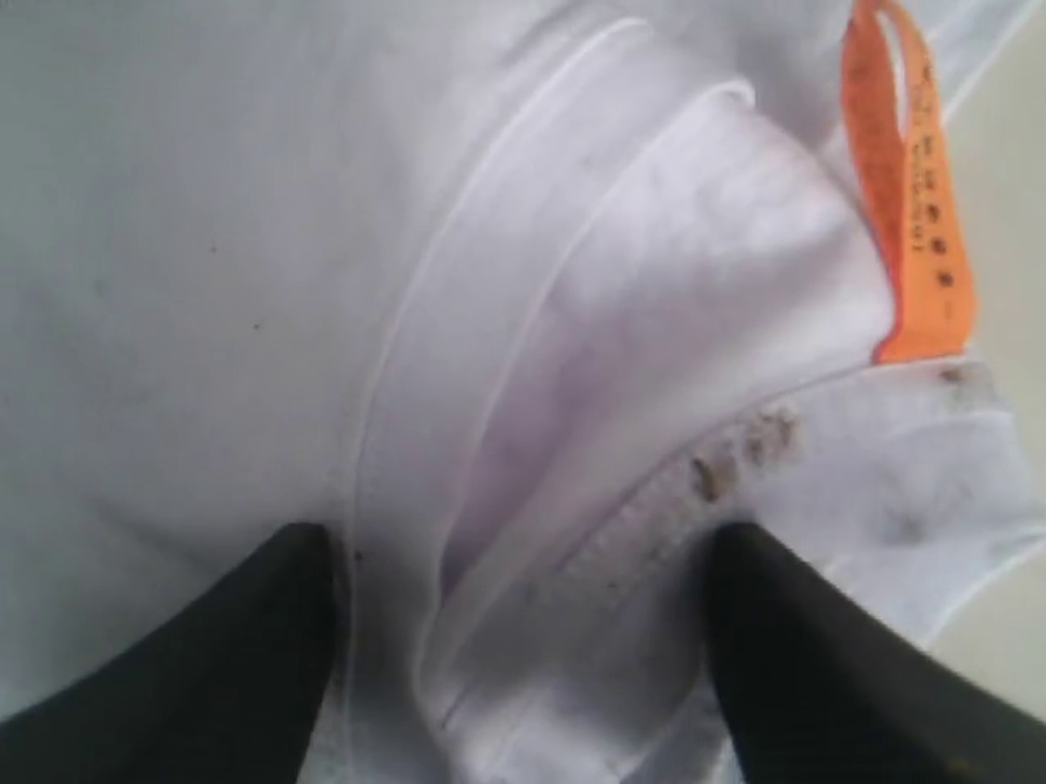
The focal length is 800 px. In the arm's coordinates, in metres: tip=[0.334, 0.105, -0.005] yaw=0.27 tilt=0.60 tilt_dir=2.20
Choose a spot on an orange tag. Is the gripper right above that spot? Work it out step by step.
Orange tag: at (899, 195)
Spot straight below the gripper: (516, 574)
Error right in the image ≈ 0.055 m
Error up in the image ≈ 0.053 m
Image right, in the arm's axes = (cos(yaw), sin(yaw)) = (cos(0.27), sin(0.27)) = (0.964, 0.267)
Image up, in the arm's axes = (-sin(yaw), cos(yaw)) = (-0.267, 0.964)
Move = error right × image right + error up × image up = 0.055 × (0.964, 0.267) + 0.053 × (-0.267, 0.964) = (0.039, 0.066) m
Target = tip + move = (0.334, 0.105) + (0.039, 0.066) = (0.373, 0.171) m
Length of the move = √(0.039² + 0.066²) = 0.077 m
Lined up (within 0.02 m)? 0.077 ≥ 0.02, so no
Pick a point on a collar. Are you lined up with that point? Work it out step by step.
Collar: at (572, 490)
Spot straight below the gripper: (516, 574)
Error right in the image ≈ 0.010 m
Error up in the image ≈ 0.012 m
Image right, in the arm's axes = (cos(yaw), sin(yaw)) = (cos(0.27), sin(0.27)) = (0.964, 0.267)
Image up, in the arm's axes = (-sin(yaw), cos(yaw)) = (-0.267, 0.964)
Move = error right × image right + error up × image up = 0.010 × (0.964, 0.267) + 0.012 × (-0.267, 0.964) = (0.006, 0.014) m
Target = tip + move = (0.334, 0.105) + (0.006, 0.014) = (0.340, 0.119) m
Length of the move = √(0.006² + 0.014²) = 0.015 m
Lined up (within 0.02 m)? 0.015 < 0.02, so yes
